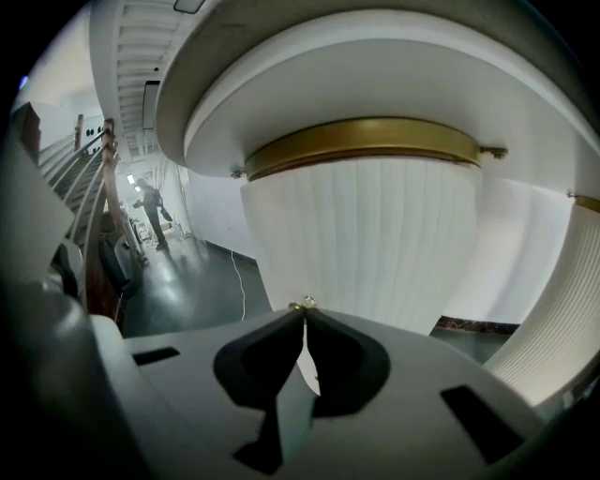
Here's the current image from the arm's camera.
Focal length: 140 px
[INFO] camera distance the spot at <187, 233> minus the spot at <220, 269>: 1.75 m
[INFO] 3D distance between the spot at <242, 288> and the spot at <175, 258>: 1.72 m
[INFO] depth reading for the spot at <175, 258>: 1.79 m
[INFO] range to the spot at <400, 207>: 0.10 m
[INFO] viewer distance to the spot at <259, 339>: 0.06 m
[INFO] the spot at <242, 288> camera range: 1.07 m
